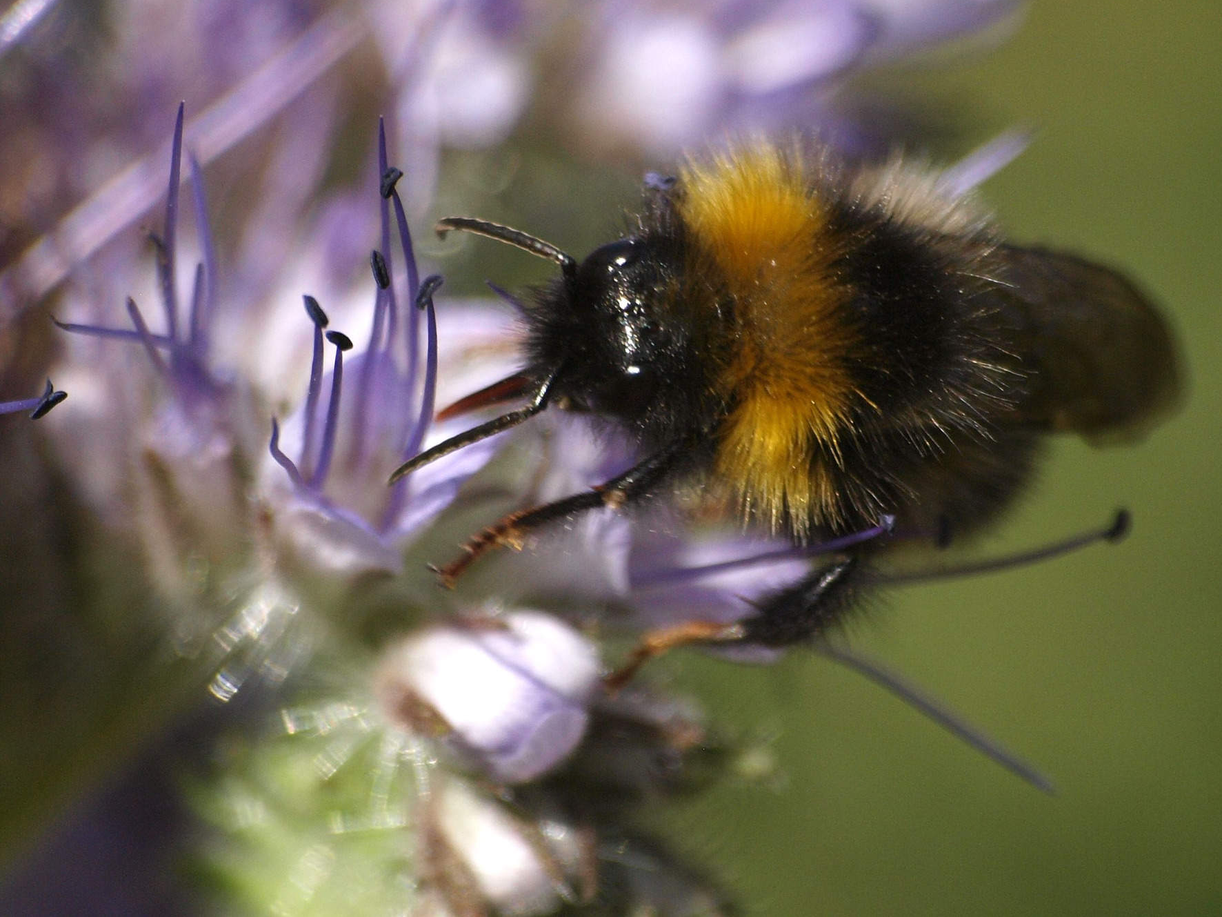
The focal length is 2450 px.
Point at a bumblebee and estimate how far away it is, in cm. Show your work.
Location: (823, 358)
Endpoints: (443, 413), (1171, 347)
Size in pixels = √((1171 − 443)² + (413 − 347)²) = 731 px
Physical size ≈ 1.2 cm
Depth = focal length × physical size / size in pixels = 2450 × 1.2 / 731 = 4.0 cm
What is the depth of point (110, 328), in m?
0.043
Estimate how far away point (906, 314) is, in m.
0.040
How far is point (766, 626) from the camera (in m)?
0.042
